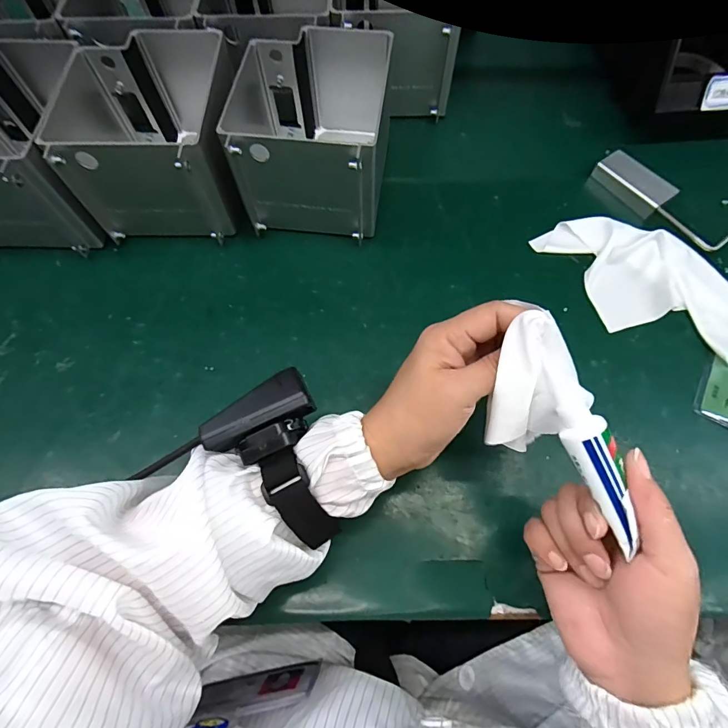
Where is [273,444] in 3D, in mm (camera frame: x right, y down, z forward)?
(-55, 49, 250)

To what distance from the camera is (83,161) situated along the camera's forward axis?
33.5 cm

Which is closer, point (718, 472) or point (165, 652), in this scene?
point (165, 652)

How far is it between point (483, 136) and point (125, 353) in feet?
1.453

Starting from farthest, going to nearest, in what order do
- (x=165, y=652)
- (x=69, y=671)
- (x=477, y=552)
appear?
1. (x=477, y=552)
2. (x=165, y=652)
3. (x=69, y=671)

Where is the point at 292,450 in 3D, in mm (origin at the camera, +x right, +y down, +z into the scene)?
(-44, 52, 249)

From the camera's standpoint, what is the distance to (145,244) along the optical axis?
42.1 centimetres

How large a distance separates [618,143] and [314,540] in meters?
0.514

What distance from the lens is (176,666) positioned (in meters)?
0.226

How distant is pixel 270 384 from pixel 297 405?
0.089 feet

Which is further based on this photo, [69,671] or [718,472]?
[718,472]

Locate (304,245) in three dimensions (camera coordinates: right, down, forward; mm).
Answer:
(-61, -121, 421)

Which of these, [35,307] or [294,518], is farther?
[35,307]

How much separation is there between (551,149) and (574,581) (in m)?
0.431

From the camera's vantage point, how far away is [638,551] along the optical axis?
0.709ft

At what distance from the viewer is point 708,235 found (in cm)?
39.9

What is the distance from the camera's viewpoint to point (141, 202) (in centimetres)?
38.0

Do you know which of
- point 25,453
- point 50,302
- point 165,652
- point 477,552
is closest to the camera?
point 165,652

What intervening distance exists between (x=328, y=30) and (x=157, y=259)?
271 mm

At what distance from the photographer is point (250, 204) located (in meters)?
0.389

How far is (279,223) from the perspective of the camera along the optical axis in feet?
1.363

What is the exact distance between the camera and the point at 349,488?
245mm

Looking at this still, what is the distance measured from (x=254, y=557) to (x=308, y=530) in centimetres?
4.0
